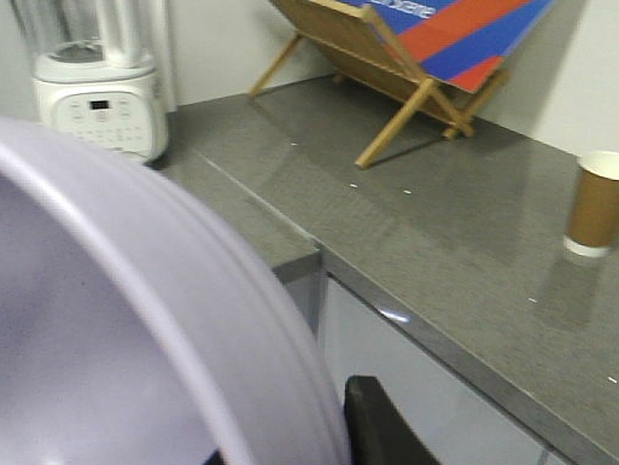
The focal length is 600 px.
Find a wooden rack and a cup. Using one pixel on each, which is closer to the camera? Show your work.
Wooden rack: at (389, 73), depth ≈ 113.5 cm
Cup: at (603, 201), depth ≈ 79.9 cm
Depths: 79.9 < 113.5
Closer to the camera: cup
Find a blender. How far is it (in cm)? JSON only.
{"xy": [95, 75], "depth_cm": 94.9}
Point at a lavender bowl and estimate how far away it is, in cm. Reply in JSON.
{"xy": [93, 362], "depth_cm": 16.1}
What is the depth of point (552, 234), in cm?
90.7
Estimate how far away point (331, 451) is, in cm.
8.9
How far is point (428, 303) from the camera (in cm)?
75.9
